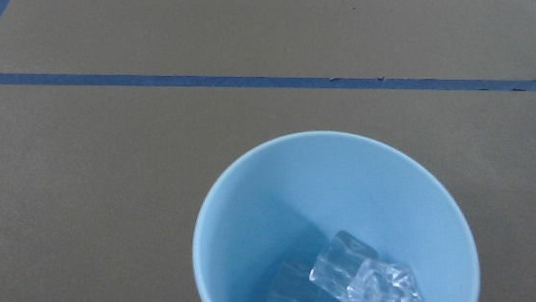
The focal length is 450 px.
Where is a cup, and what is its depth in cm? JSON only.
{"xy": [307, 185], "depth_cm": 16.3}
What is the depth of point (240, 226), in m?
0.15
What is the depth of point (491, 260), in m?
0.21
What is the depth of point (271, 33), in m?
0.32
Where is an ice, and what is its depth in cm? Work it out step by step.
Location: (337, 263)
Opposite edges: (325, 290), (358, 240)
Apparent span = √((358 - 325)² + (290 - 240)²) = 60 px
Physical span ≈ 2.2 cm
Depth = focal length · physical span / apparent span = 450 · 2.2 / 60 = 16.5 cm
